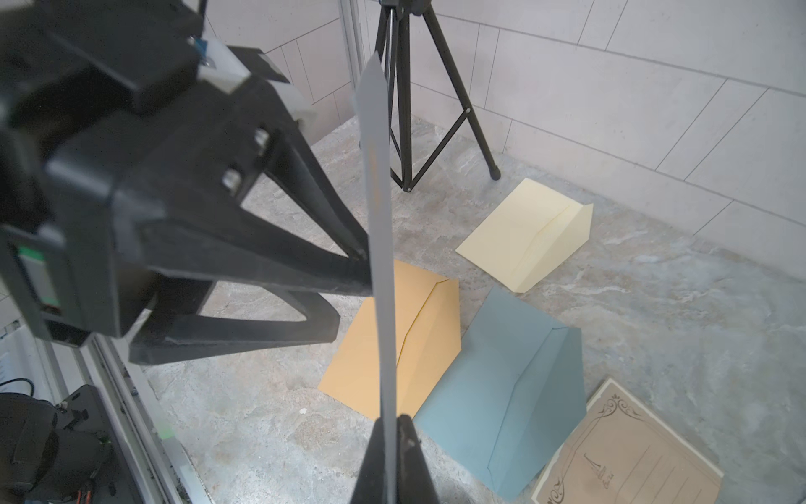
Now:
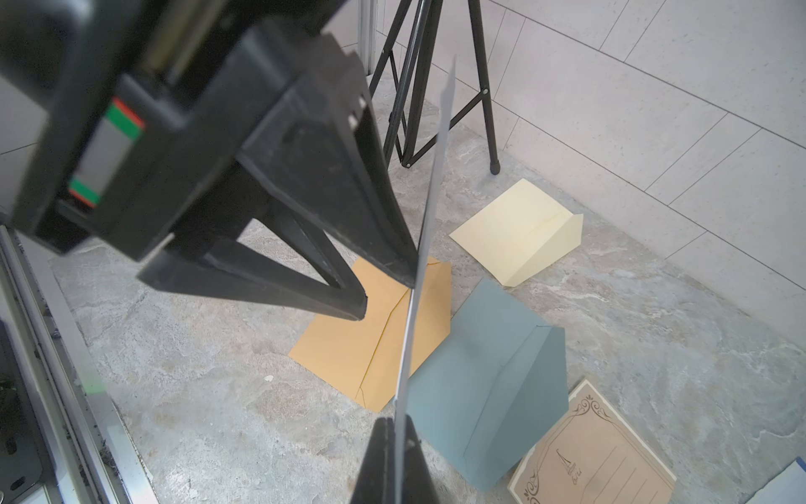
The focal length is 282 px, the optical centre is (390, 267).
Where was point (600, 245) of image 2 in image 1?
[616, 233]
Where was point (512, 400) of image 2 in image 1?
[532, 408]
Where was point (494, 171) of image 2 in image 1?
[495, 177]
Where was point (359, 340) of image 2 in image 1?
[377, 365]
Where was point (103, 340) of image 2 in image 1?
[169, 393]
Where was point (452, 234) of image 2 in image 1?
[458, 249]
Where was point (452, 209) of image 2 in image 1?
[456, 224]
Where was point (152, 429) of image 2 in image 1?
[213, 466]
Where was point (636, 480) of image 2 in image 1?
[675, 480]
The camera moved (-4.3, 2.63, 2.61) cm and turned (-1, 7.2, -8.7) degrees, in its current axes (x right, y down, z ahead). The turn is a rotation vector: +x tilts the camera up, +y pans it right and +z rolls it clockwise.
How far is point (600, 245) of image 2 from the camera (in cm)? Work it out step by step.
Same point in image 1: (616, 233)
Lens distortion: small
Without the rotation = (616, 233) rotated by (1, -7.2, 8.7) degrees = (566, 260)
Parallax in x = 566 - 600 = -34 px
Pixels from centre = 566 - 390 = 176 px
Depth = (focal length * move right - pixels from centre * move ahead) / parallax = (282 * (-4.3) - 176 * 2.61) / (-34) = (-1212.6 - 459.36) / (-34) = -1671.96 / (-34) = 49.2 cm
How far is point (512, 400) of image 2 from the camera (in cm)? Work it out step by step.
Same point in image 1: (532, 408)
Lens distortion: small, but non-square pixels can throw off triangulation
Depth ≈ 34.0 cm
